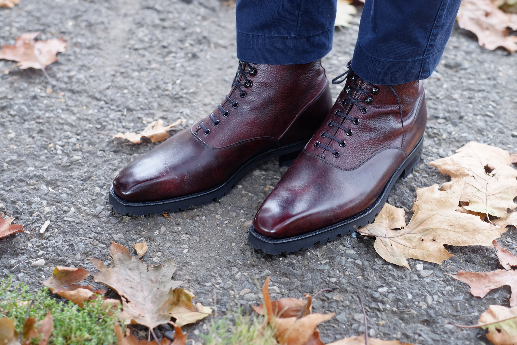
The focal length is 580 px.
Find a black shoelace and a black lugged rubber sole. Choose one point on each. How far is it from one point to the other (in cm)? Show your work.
Black shoelace: at (354, 103), depth ~ 71.4 cm
Black lugged rubber sole: at (204, 194), depth ~ 75.4 cm
Offset in the image plane ~ 22.0 cm
Depth offset = 75.4 - 71.4 = 4.0 cm
Total distance = sqrt(offset in the image plane**2 + depth offset**2) = sqrt(22.0**2 + 4.0**2) = 22.4 cm
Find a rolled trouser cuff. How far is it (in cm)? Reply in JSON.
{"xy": [283, 48], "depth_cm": 71.2}
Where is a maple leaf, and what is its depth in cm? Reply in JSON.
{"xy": [429, 227], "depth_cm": 70.0}
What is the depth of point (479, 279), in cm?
66.4
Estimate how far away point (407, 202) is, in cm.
77.3
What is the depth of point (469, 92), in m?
1.002
